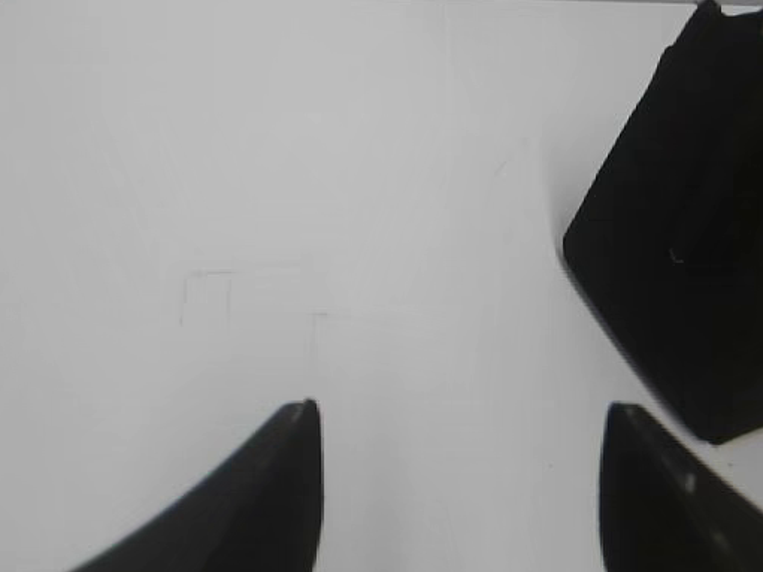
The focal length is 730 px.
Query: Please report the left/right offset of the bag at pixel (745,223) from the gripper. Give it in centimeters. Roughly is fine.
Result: 12 to the right
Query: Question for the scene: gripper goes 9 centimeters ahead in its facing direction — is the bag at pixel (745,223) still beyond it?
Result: Yes.
